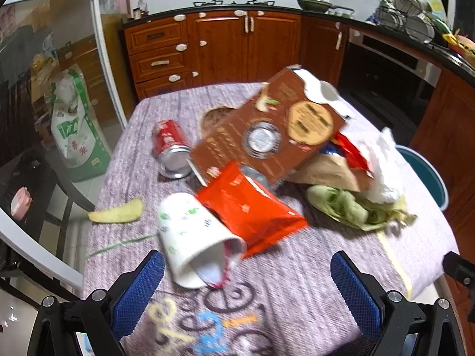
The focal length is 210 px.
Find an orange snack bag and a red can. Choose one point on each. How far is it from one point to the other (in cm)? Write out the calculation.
Orange snack bag: pixel (253, 207), depth ≈ 19.3 cm
Red can: pixel (169, 143), depth ≈ 25.9 cm
Offset across the image ≈ 13.8 cm
Depth offset = 25.9 − 19.3 = 6.6 cm
Total distance = √(offset across the image² + depth offset²) = √(13.8² + 6.6²) = 15.3 cm
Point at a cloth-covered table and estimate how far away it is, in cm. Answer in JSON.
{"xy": [286, 300], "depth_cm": 19.0}
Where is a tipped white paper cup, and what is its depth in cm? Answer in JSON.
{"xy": [192, 237], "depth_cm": 16.6}
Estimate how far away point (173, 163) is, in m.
0.270
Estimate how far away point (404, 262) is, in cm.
20.6
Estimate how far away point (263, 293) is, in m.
0.196
